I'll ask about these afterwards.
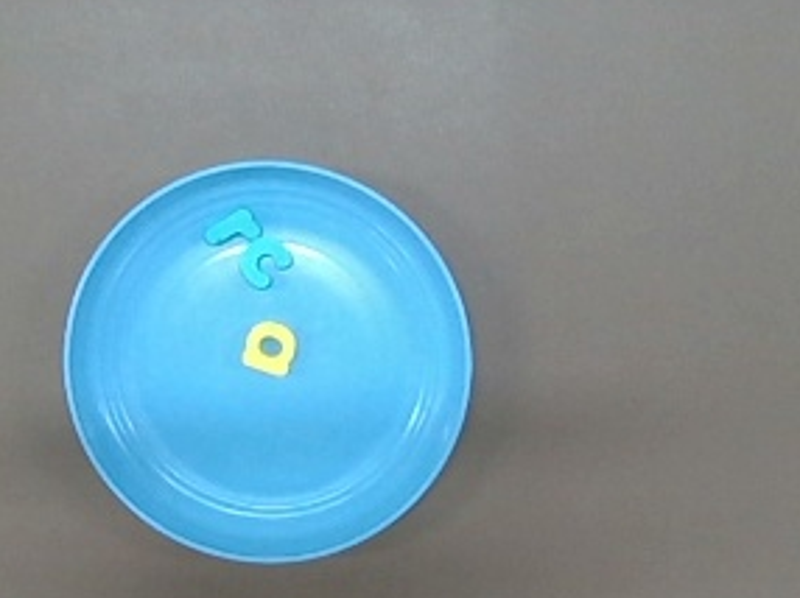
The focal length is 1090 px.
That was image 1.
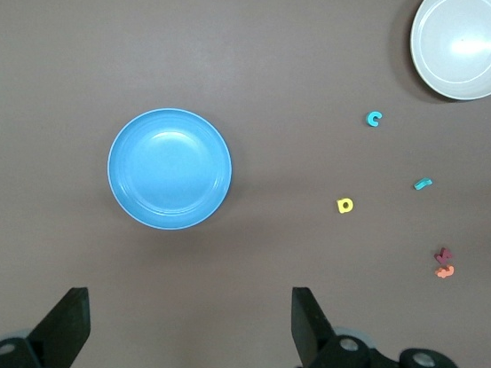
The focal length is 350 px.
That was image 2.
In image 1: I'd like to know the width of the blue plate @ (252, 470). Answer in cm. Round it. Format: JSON {"result_cm": 20}
